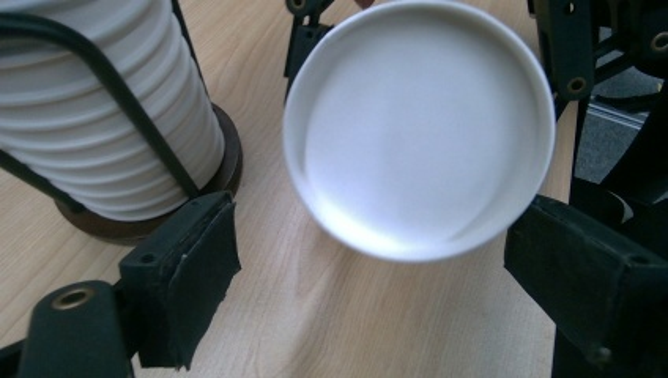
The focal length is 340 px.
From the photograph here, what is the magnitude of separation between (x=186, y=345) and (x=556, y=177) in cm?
24.1

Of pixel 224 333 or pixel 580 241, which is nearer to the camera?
pixel 580 241

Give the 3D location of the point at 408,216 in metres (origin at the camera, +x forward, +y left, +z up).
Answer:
(0.092, -0.020, -0.007)

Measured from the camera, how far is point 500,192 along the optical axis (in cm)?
8.8

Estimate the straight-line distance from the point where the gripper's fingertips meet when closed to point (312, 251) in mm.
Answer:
87

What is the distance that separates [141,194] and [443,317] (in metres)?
0.17

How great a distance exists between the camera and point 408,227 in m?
0.09

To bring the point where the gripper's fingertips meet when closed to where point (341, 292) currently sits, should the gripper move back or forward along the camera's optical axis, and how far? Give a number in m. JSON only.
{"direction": "forward", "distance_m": 0.069}

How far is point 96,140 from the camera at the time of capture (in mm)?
131

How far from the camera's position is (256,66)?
265mm

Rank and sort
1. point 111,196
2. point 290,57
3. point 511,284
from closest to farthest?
point 290,57 < point 111,196 < point 511,284

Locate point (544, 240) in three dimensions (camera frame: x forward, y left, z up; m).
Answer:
(0.081, -0.050, -0.012)

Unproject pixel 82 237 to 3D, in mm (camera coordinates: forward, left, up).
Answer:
(190, 141, -27)

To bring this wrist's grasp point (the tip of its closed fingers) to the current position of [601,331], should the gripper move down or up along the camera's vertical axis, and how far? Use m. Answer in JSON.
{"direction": "down", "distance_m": 0.020}

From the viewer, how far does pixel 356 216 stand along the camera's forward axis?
0.305 ft

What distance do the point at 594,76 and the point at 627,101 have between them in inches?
53.39

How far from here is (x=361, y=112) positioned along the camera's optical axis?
0.09m

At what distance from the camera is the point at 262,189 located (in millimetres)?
211

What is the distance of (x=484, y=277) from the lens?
0.19 m

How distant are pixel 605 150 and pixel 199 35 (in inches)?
48.48

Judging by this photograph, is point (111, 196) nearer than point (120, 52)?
No

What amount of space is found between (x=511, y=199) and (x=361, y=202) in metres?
0.04

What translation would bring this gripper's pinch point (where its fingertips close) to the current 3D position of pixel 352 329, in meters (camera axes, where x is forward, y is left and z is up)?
(0.060, 0.001, -0.064)

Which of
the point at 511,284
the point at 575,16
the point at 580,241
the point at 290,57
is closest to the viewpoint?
the point at 580,241

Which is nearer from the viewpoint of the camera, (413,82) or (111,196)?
(413,82)

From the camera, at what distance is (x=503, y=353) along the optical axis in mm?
170

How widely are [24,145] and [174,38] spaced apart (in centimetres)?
6.9
